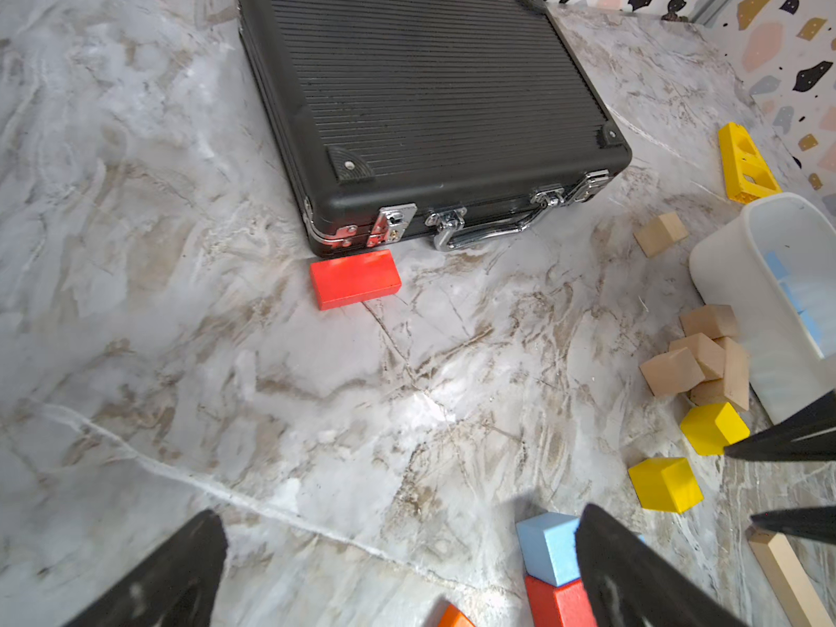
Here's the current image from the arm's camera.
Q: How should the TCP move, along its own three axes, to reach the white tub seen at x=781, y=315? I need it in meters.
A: In the gripper's frame, the offset from the fingertips to the white tub seen at x=781, y=315 is 0.34m to the right, 0.05m down and 0.22m forward.
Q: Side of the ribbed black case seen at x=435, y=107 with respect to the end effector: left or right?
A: Right, as far as I can tell.
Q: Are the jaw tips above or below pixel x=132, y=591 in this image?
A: The jaw tips appear above pixel x=132, y=591 in the image.
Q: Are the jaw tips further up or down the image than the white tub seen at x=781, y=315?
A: In the image, the jaw tips appear further down.
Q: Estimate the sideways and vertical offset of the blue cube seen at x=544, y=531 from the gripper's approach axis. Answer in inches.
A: The sideways and vertical offset from the gripper's axis to the blue cube seen at x=544, y=531 is 3in to the right and 5in down.
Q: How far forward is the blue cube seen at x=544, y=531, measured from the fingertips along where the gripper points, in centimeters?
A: 8cm more.
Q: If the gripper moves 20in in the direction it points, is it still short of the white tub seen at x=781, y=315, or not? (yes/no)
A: no
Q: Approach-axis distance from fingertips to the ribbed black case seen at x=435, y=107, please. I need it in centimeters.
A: The ribbed black case seen at x=435, y=107 is 24cm ahead.
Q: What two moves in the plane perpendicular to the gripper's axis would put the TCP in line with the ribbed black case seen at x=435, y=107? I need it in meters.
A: To line the gripper up with the ribbed black case seen at x=435, y=107 in its own frame, it should move 0.03m to the right and 0.10m up.
